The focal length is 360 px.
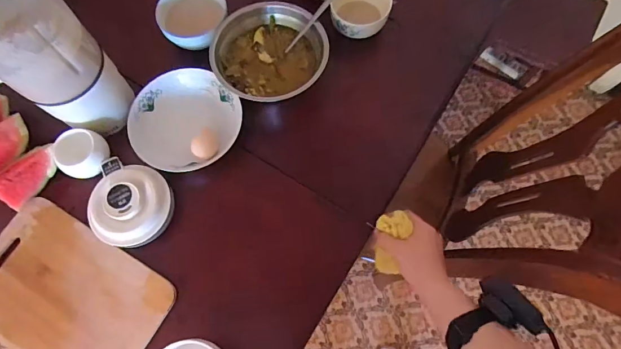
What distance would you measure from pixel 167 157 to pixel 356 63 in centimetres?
38.9

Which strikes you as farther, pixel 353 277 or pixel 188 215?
pixel 353 277

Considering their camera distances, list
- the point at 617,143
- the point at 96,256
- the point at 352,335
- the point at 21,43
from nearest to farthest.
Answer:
the point at 21,43 < the point at 617,143 < the point at 96,256 < the point at 352,335

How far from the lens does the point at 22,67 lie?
43.7 cm

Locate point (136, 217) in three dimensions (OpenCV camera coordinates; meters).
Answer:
(-0.260, 0.064, 0.516)

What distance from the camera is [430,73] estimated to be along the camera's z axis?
2.449 feet

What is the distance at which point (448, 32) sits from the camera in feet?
2.473

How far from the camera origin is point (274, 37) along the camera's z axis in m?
0.648

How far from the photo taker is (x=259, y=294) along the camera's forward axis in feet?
1.780

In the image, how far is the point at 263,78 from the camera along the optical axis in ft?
2.029

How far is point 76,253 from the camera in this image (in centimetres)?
52.9

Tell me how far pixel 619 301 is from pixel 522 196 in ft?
0.893

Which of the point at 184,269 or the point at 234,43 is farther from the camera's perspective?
the point at 234,43

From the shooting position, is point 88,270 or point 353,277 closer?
point 88,270

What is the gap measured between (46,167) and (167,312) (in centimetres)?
32.0

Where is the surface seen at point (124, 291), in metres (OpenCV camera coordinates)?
(-0.277, 0.174, 0.509)

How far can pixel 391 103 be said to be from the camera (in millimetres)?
707

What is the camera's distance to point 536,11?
1126mm

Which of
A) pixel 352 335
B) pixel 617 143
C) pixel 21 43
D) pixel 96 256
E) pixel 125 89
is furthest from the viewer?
pixel 352 335

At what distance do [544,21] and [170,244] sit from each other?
120.8 centimetres

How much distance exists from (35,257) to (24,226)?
60 mm

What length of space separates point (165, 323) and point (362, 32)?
1.909ft

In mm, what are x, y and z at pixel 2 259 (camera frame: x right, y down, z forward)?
(-486, 133, 530)
